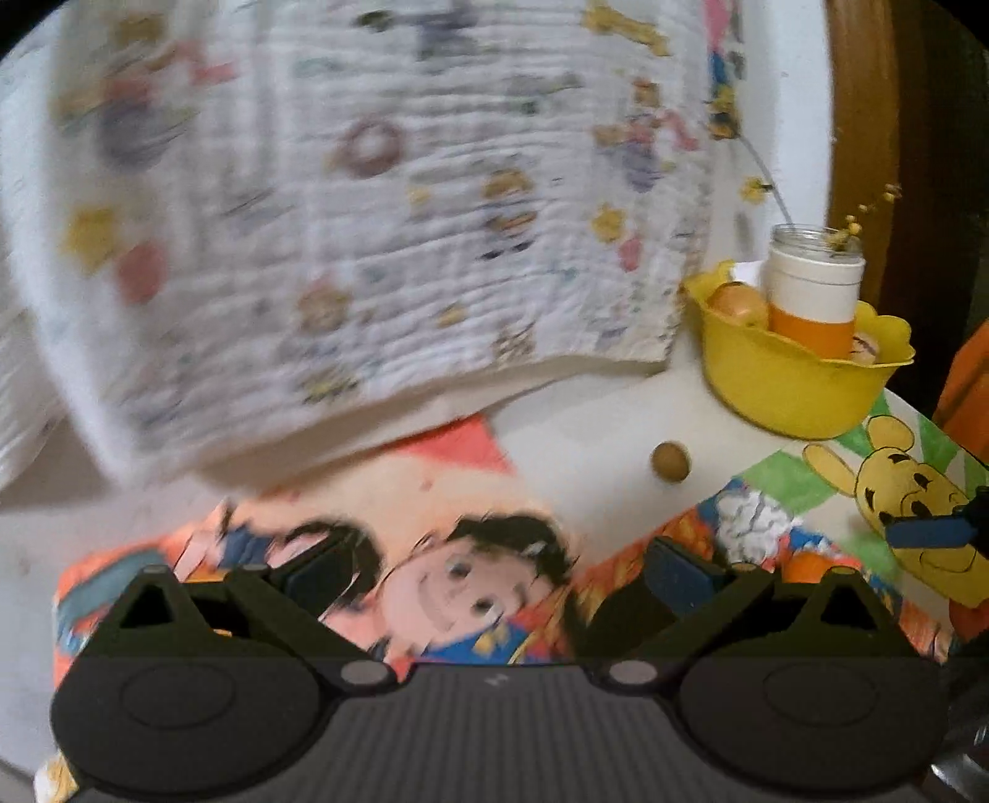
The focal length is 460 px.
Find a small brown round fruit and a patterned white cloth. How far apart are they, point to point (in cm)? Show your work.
Small brown round fruit: at (671, 461), depth ≈ 30.3 cm
Patterned white cloth: at (286, 215), depth ≈ 19.4 cm
Difference across the image ≈ 26.1 cm
Depth difference = 30.3 − 19.4 = 10.9 cm
Straight-line distance = √(difference across the image² + depth difference²) = √(26.1² + 10.9²) = 28.3 cm
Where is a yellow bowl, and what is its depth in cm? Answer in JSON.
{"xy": [798, 394], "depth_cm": 29.2}
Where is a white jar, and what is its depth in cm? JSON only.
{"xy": [811, 280], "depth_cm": 27.1}
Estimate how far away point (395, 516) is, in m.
0.297
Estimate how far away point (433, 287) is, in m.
0.259
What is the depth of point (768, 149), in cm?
36.2
